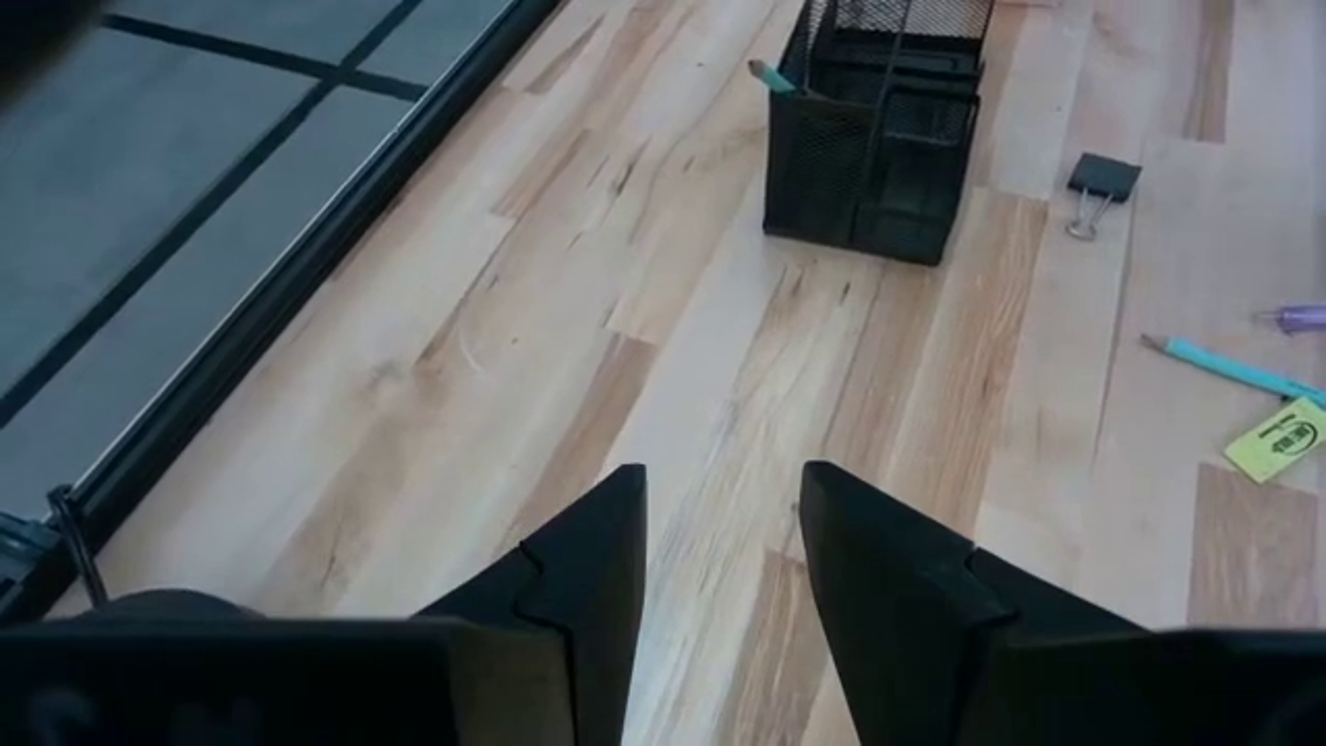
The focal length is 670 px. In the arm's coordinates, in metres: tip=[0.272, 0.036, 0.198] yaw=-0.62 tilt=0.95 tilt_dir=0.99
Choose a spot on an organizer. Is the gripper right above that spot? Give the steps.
Organizer: at (871, 125)
Where the gripper would land: (724, 703)
Gap right in the picture ≈ 0.082 m
Gap up in the picture ≈ 0.239 m
Picture right, in the arm's axes = (cos(yaw), sin(yaw)) = (cos(-0.62), sin(-0.62)) = (0.814, -0.581)
Picture up, in the arm's axes = (-sin(yaw), cos(yaw)) = (0.581, 0.814)
Move = gap right × picture right + gap up × picture up = 0.082 × (0.814, -0.581) + 0.239 × (0.581, 0.814) = (0.206, 0.147) m
Target = tip + move = (0.272, 0.036) + (0.206, 0.147) = (0.478, 0.183) m
Length of the move = √(0.206² + 0.147²) = 0.253 m
Lined up (within 0.02 m)? 0.253 ≥ 0.02, so no
